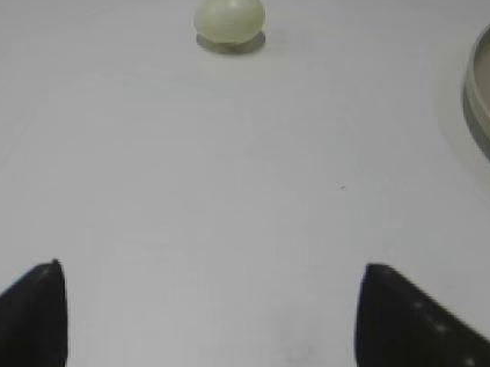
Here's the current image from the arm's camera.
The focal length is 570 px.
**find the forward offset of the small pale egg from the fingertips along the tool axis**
around 363mm

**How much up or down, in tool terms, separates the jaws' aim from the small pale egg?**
up: 11mm

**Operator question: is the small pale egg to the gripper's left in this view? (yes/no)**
no

